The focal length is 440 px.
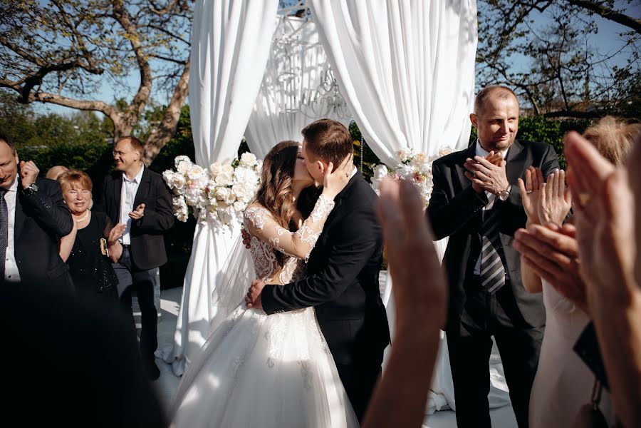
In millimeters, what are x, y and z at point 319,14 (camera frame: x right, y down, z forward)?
(-9, -1626, 3570)

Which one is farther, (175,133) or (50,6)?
(175,133)

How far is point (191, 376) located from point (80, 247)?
6.27ft

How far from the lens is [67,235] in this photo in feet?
10.2

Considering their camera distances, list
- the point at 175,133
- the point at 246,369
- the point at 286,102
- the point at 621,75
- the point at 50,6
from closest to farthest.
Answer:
the point at 246,369 < the point at 286,102 < the point at 621,75 < the point at 50,6 < the point at 175,133

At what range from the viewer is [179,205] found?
161 inches

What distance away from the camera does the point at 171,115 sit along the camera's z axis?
347 inches

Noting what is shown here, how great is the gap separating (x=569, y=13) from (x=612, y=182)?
8.89 metres

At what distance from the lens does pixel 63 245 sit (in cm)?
326

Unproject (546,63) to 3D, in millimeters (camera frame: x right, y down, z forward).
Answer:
(4357, -2903, 8422)

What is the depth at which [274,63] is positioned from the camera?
17.4ft

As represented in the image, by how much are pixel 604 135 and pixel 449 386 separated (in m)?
2.21

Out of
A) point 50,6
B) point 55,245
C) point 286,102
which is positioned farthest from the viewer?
point 50,6

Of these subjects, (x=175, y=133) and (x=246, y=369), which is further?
(x=175, y=133)

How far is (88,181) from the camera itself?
4008 millimetres

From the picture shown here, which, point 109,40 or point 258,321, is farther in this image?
point 109,40

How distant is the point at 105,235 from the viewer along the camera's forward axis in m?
3.97

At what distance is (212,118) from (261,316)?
2.36 m

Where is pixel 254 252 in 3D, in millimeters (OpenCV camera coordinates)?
(-353, 208, 2344)

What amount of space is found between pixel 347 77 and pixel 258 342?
7.71ft

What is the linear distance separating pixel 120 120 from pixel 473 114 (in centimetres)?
820

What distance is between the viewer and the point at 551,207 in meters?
1.54

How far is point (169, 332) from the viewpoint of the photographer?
17.3 feet
